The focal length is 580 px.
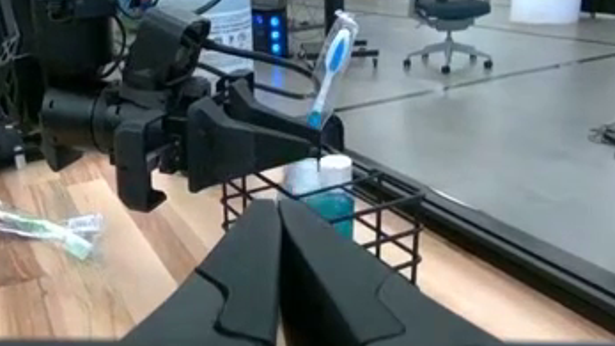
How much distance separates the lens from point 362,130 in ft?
10.995

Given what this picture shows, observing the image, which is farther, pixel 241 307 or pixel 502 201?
pixel 502 201

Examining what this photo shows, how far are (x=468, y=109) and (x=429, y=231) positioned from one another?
3.306 meters

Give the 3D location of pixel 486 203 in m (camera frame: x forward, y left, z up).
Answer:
(2.527, -0.727, -0.117)

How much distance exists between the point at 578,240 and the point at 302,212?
7.748 ft

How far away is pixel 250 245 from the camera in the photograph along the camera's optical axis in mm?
83

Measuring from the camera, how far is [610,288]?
0.427 m

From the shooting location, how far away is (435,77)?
435.7 cm

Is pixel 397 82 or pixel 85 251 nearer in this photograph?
pixel 85 251

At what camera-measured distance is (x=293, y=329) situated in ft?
0.295

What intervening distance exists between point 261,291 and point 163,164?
30.8cm

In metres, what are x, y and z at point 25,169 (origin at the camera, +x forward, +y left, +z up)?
(0.658, 0.342, 0.003)

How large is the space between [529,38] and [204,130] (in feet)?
18.644

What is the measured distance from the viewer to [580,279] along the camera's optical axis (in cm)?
43.8

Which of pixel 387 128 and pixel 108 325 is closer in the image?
pixel 108 325

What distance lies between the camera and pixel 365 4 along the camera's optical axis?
5882mm

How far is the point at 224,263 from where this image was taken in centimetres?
7.6
